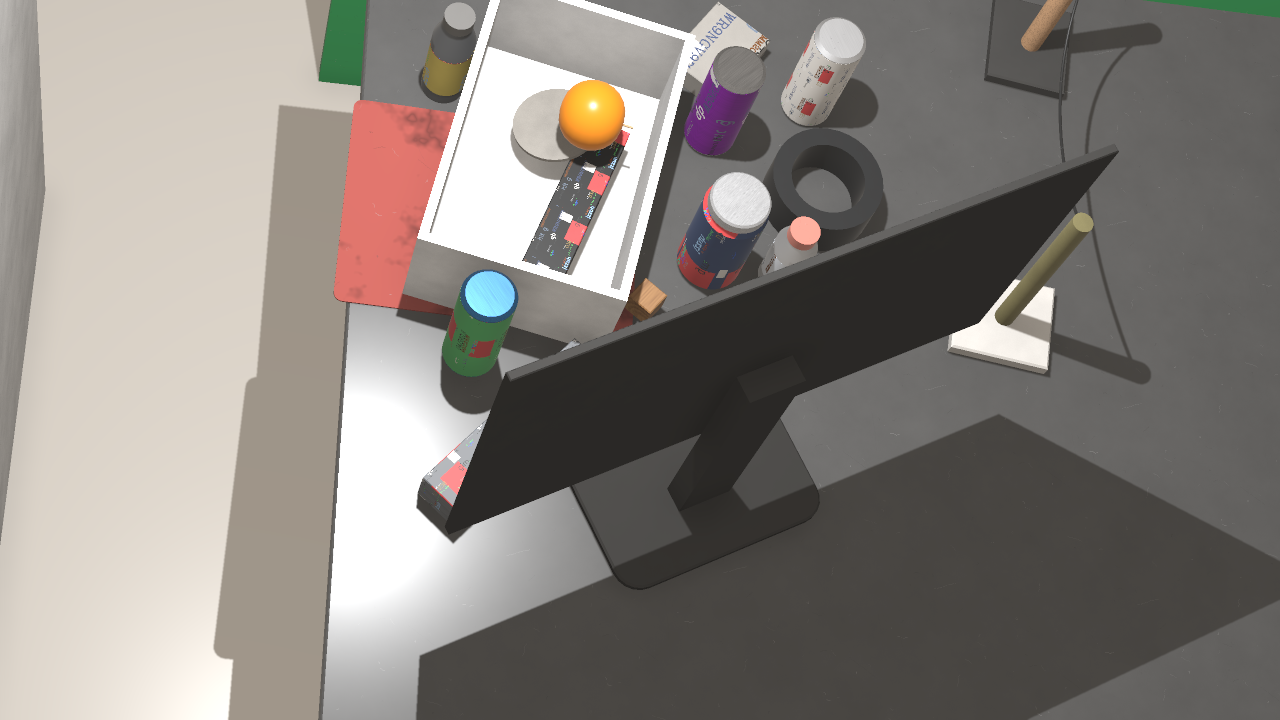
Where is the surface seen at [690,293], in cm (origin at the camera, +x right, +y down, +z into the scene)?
(5.0, -6.5, 231.1)

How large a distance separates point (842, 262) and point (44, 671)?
136.6 cm

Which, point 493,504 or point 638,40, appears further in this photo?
point 638,40

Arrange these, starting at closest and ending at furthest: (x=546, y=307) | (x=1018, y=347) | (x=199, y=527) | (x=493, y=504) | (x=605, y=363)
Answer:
(x=605, y=363), (x=493, y=504), (x=546, y=307), (x=1018, y=347), (x=199, y=527)

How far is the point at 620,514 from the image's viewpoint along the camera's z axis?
2192mm

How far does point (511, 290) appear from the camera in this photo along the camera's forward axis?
2.122m

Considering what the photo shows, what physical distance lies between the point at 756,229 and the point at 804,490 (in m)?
0.253

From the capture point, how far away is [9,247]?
2563 mm

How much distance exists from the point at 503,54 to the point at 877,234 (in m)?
0.674

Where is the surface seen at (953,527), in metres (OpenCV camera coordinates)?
(0.303, 0.162, 2.269)

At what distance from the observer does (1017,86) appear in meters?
2.483

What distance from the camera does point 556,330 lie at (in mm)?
2241

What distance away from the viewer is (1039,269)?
88.42 inches

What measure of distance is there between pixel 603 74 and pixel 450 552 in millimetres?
529

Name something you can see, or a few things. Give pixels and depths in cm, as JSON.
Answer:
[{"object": "can", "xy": [724, 100], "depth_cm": 227.7}, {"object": "monitor", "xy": [744, 382], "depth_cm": 197.0}]

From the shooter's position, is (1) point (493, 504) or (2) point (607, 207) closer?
(1) point (493, 504)

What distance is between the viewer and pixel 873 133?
2.430 metres

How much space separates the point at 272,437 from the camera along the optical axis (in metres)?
2.955
